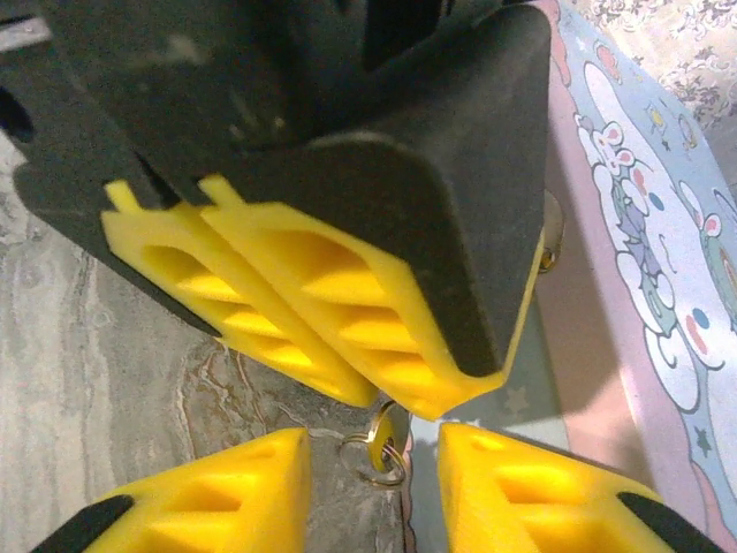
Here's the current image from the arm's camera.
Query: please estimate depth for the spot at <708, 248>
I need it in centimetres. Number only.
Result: 13.8
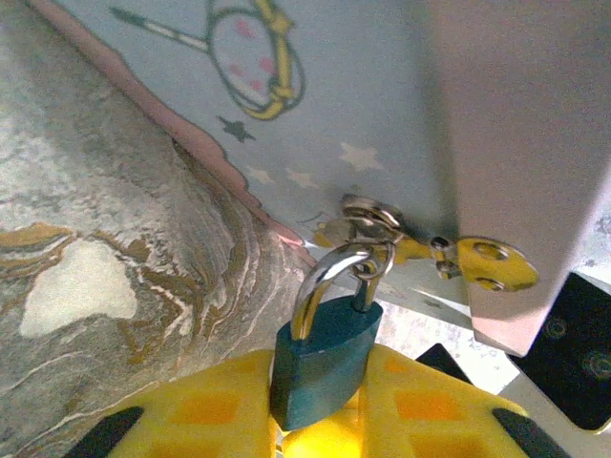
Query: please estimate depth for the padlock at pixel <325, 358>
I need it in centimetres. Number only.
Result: 7.3
